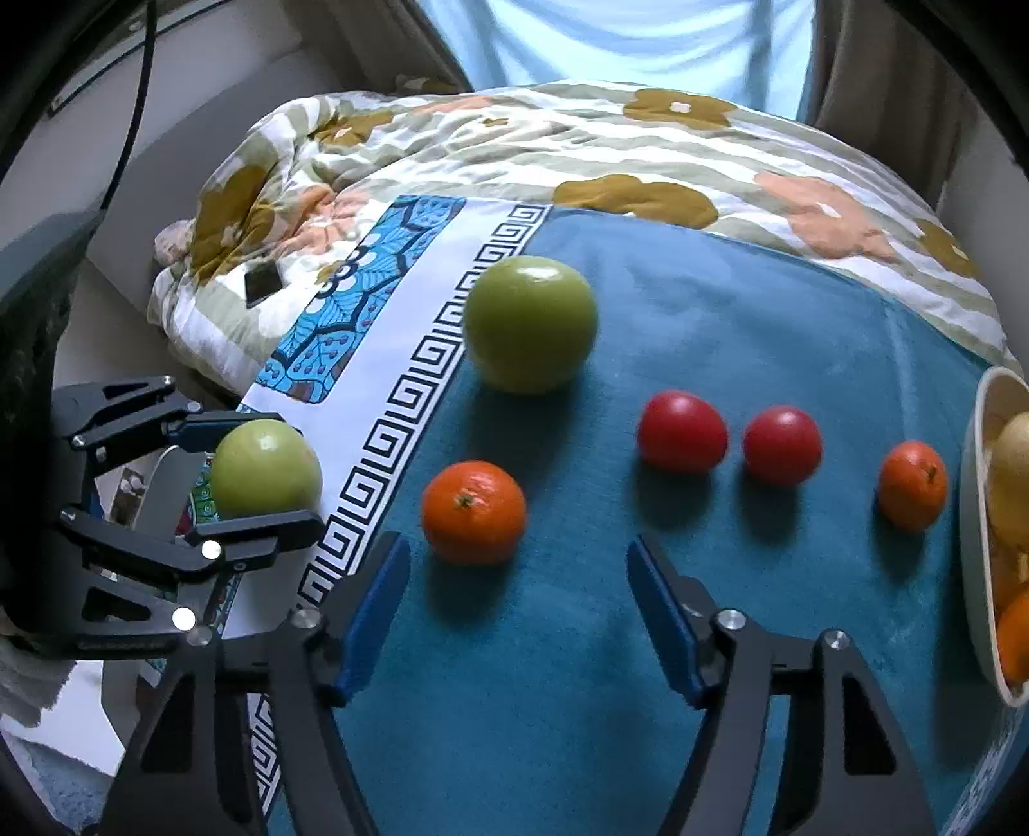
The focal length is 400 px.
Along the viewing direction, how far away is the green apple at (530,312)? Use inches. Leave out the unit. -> 5.2
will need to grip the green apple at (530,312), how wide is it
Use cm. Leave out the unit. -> 5.0
